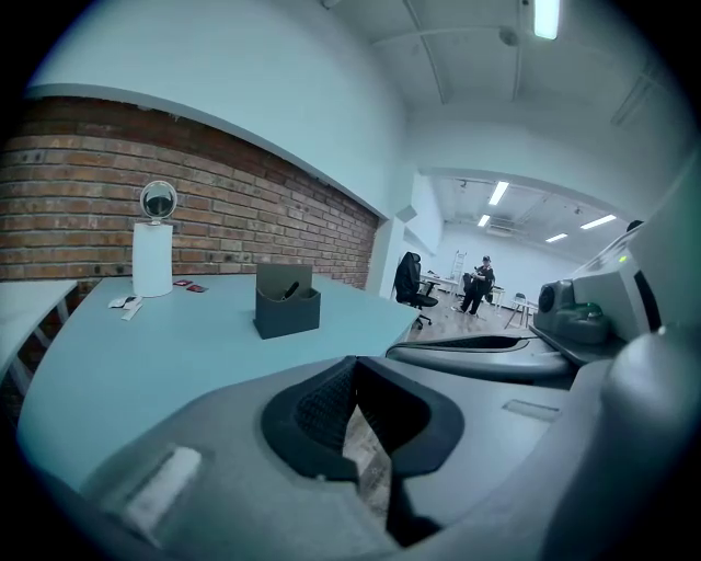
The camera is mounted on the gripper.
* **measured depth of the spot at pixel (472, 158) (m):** 1.26
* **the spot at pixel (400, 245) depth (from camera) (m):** 2.03
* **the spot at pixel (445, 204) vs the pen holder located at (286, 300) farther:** spot at pixel (445, 204)
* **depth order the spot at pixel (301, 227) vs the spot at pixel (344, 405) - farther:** spot at pixel (301, 227)
